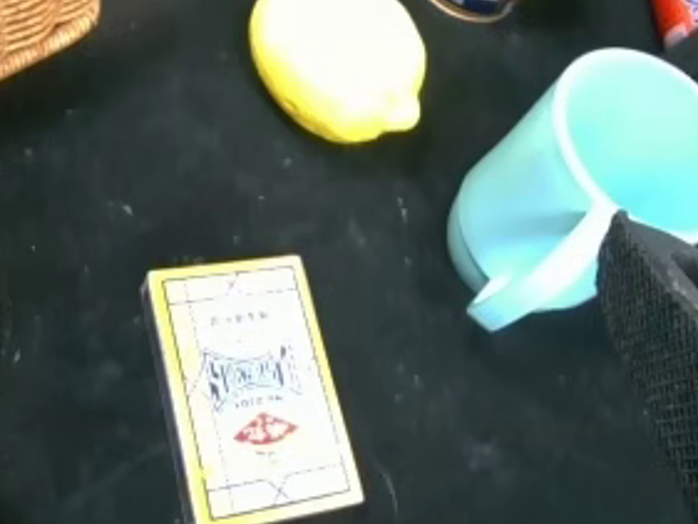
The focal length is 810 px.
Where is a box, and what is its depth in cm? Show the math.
Position in the image: (254, 391)
Opposite edges: (230, 261), (277, 522)
Size in pixels = √((277 − 230)² + (522 − 261)²) = 265 px
Real size ≈ 9.8 cm
Distance from the camera = focal length × real size / size in pixels = 810 × 9.8 / 265 = 30.0 cm
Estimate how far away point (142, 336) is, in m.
0.307
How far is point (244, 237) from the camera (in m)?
0.335
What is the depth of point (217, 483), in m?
0.275
